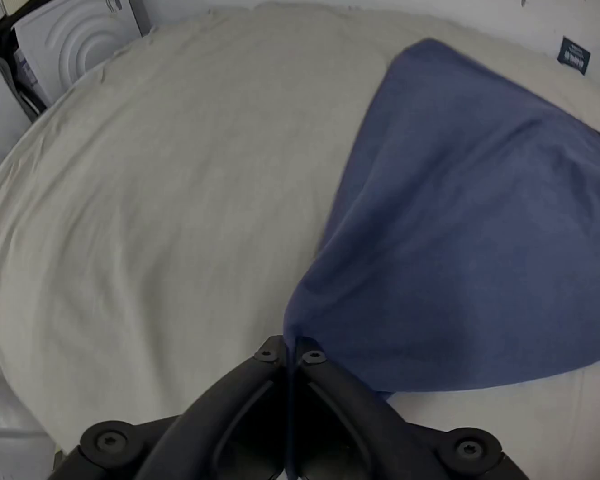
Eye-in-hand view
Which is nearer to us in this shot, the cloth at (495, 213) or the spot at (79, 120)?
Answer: The cloth at (495, 213) is the nearer one.
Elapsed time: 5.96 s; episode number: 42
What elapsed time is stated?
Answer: 5.96 s
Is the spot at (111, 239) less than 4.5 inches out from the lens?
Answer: no
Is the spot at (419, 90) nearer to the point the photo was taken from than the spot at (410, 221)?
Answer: no
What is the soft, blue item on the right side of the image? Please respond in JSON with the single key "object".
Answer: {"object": "cloth"}
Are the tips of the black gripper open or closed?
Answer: Closed
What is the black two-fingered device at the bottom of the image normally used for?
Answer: It is normally used for grasping and holding objects.
